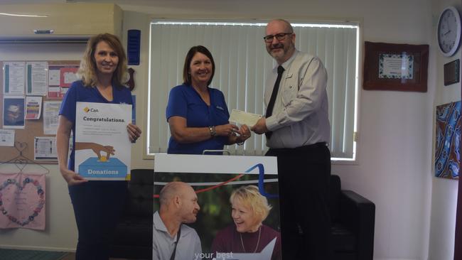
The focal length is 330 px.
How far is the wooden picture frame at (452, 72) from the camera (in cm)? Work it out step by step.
Endpoints: (451, 61), (451, 84)
True size: about 19.7 cm
Size in pixels = 84 - 61 = 23 px
Distance from the camera = focal length * true size / size in pixels = 330 * 19.7 / 23 = 282.7 cm
